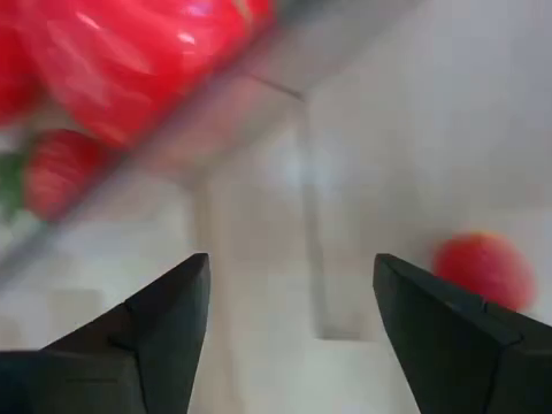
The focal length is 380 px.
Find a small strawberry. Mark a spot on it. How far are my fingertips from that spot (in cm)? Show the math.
Where the fingertips would meet: pixel (303, 268), depth ~ 10.9 cm
Small strawberry: pixel (39, 176), depth ~ 11.3 cm
Forward = object depth - fingertip depth = 11.3 - 10.9 = 0.4 cm
Right of the fingertips ~ -8.0 cm
Down from the fingertips ~ -2.7 cm
Distance = sqrt(forward**2 + right**2 + down**2) = sqrt(0.4**2 + (-8.0)**2 + (-2.7)**2) = 8.5 cm
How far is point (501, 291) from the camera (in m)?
0.116
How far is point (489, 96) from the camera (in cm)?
11.1
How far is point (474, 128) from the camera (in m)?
0.114
